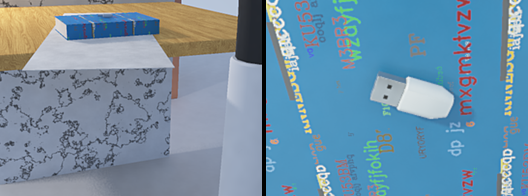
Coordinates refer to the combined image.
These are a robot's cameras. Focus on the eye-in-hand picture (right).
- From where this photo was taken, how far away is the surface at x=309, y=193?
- ~203mm
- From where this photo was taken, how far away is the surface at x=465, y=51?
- ~158mm
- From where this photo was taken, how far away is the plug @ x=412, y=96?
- ~159mm
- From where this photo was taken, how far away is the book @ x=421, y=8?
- ~148mm
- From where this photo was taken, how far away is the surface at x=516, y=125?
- ~179mm
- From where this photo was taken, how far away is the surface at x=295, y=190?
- ~202mm
